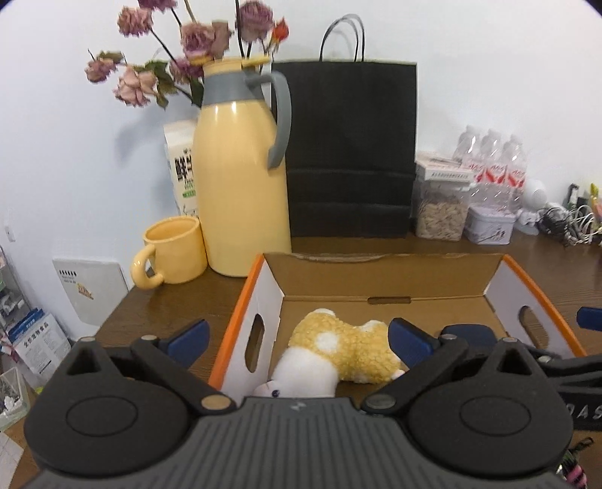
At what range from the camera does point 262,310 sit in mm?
287

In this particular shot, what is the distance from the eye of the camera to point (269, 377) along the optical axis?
254 mm

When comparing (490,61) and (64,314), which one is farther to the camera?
(64,314)

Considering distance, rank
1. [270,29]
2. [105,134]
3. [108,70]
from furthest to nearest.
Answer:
1. [105,134]
2. [108,70]
3. [270,29]

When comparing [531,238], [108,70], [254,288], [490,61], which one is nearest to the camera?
[254,288]

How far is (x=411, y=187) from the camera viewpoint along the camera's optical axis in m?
0.470

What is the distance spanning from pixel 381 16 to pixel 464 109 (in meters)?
0.268

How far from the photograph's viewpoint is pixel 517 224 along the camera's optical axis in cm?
54.1

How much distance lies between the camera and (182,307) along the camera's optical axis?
356mm

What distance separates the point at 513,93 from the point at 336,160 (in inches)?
19.04

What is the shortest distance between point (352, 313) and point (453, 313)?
0.136 m

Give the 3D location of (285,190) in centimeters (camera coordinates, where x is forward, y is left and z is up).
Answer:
(40.8, 2.0, 8.9)

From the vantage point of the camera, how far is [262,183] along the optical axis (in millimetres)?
363

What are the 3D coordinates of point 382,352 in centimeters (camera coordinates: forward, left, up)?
(22.2, -7.1, -8.6)

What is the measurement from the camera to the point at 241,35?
0.323 metres

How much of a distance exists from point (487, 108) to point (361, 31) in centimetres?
32.3

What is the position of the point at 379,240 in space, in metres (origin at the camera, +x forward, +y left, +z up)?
(0.514, -0.152, 0.020)

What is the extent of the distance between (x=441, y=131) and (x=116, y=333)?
0.697 m

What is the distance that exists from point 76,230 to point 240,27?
838mm

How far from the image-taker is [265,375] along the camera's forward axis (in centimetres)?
25.0

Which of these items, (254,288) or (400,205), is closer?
(254,288)

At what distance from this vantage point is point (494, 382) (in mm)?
57

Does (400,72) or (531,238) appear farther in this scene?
(531,238)
